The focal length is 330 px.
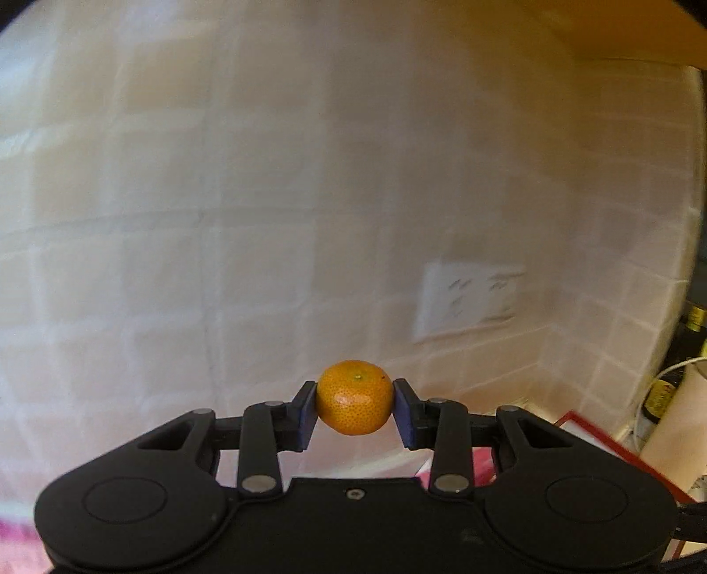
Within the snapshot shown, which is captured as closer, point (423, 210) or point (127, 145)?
point (127, 145)

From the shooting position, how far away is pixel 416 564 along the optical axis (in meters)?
0.040

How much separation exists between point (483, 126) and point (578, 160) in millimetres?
237

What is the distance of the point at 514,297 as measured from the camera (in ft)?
1.325

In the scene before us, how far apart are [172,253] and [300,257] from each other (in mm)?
98

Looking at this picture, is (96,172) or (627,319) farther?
(627,319)

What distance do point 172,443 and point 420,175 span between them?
0.274 m

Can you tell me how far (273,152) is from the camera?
0.693ft

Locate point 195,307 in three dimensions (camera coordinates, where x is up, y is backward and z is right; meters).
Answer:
(0.001, -0.226, -0.118)

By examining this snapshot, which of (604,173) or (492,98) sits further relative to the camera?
(604,173)

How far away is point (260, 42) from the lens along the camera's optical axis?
0.171 m

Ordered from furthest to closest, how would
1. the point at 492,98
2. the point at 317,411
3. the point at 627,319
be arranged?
1. the point at 627,319
2. the point at 492,98
3. the point at 317,411

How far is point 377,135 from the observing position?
24.1cm

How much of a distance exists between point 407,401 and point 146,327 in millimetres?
200

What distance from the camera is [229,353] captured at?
9.97 inches

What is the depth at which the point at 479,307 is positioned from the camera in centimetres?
37.1

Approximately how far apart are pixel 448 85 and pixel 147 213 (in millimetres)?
278

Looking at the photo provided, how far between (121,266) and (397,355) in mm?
269

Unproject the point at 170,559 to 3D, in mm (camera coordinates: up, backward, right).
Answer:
(-41, -36, -30)

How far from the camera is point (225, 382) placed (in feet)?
0.854

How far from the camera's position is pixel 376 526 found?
0.049 metres

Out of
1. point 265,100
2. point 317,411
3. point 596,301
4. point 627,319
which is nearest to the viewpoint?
point 317,411

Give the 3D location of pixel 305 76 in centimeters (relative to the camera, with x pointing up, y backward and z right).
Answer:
(16.9, -19.7, -3.6)
